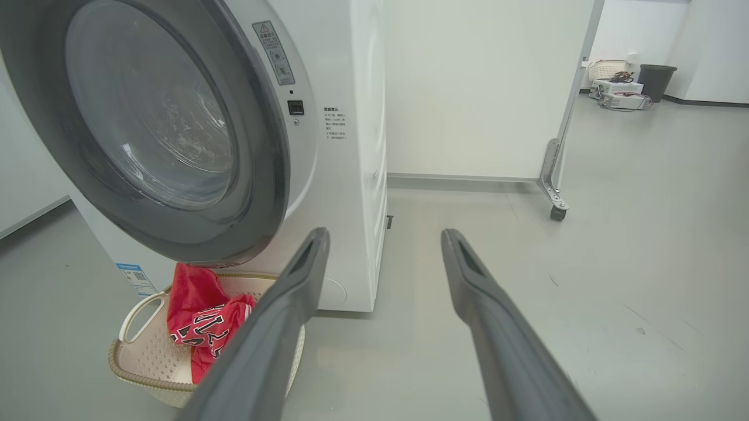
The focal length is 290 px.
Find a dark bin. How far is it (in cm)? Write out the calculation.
Pixel: (655, 81)
Edges: (639, 72), (667, 86)
Span in the image = √((667 - 639)² + (86 - 72)²) = 31 px
Real span ≈ 23.9 cm
Depth = focal length × real span / span in the image = 290 × 23.9 / 31 = 223.6 cm
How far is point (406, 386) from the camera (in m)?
0.523
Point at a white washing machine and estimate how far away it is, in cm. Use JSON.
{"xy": [351, 146], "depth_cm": 42.0}
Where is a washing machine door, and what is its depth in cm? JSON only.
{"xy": [263, 146], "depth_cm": 32.9}
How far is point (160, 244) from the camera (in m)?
0.485
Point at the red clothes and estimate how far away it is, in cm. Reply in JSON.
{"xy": [199, 322], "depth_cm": 49.2}
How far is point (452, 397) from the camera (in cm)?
50.4
